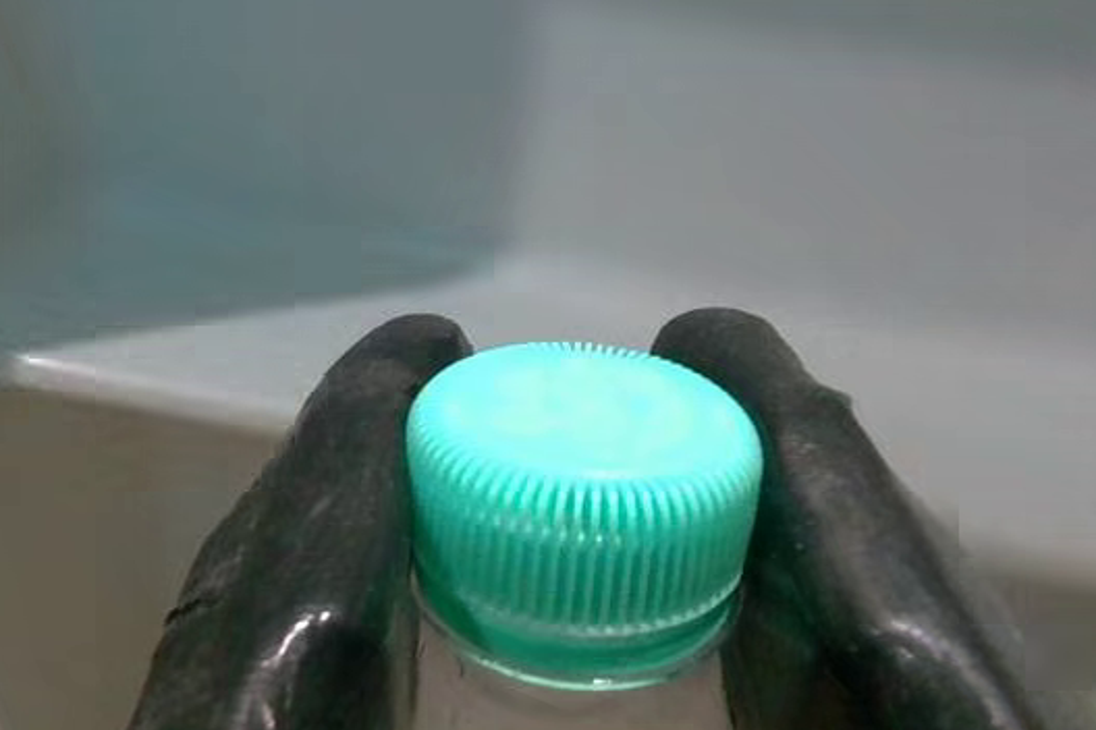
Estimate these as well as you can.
Input: Wider than 6.2 cm? I mean the teal cap.
Output: No
Input: depth from camera for the teal cap
I need it in centimetres. Number only.
Output: 6.1
